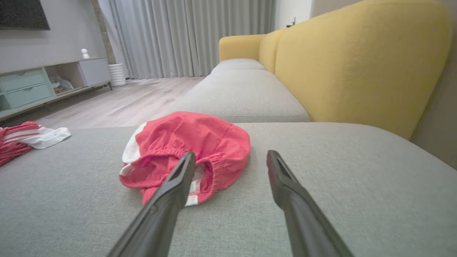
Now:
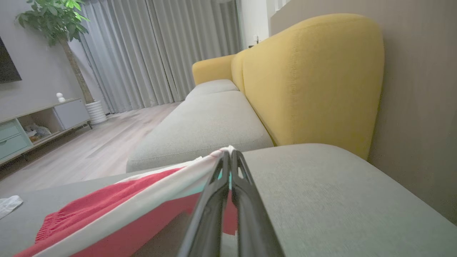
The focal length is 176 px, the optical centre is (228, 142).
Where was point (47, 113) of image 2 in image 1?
[71, 68]
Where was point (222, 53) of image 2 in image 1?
[251, 32]
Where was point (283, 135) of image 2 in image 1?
[325, 114]
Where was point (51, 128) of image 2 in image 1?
[74, 83]
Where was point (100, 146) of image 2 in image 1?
[120, 107]
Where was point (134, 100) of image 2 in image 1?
[154, 68]
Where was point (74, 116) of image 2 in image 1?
[97, 74]
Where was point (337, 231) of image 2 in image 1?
[412, 192]
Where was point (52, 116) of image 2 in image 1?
[76, 71]
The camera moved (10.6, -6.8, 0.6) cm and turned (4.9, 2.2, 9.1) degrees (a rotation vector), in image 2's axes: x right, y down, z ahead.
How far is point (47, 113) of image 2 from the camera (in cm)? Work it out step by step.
Match in image 1: (71, 68)
Lens distortion: too large to triangulate
Depth ≈ 212.7 cm
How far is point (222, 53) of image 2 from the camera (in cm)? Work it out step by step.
Match in image 1: (251, 32)
Lens distortion: small
Without the rotation = (251, 32) rotated by (-4.9, -2.2, -9.1) degrees = (228, 51)
Disparity in x = 228 - 222 = 6 px, too small to triangulate
Depth ≈ 337.6 cm
